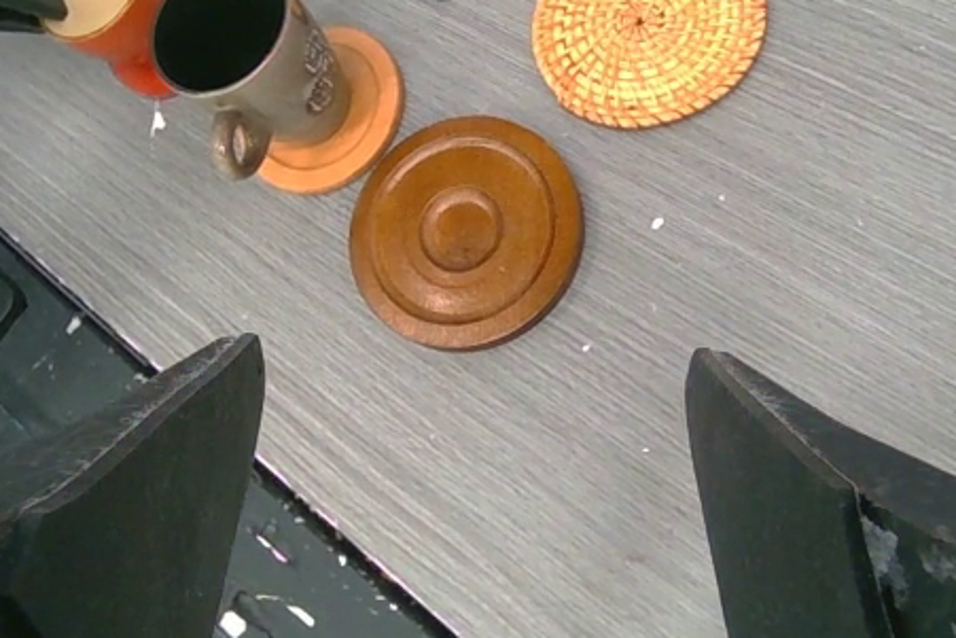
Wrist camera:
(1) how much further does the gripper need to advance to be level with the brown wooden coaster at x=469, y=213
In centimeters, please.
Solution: 20.2 centimeters
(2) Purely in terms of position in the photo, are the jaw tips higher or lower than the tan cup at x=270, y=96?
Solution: lower
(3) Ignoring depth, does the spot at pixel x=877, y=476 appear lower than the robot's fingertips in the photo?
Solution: yes
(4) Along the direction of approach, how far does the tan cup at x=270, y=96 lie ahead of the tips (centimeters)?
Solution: 21.7 centimeters
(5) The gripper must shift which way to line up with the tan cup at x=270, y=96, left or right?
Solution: left
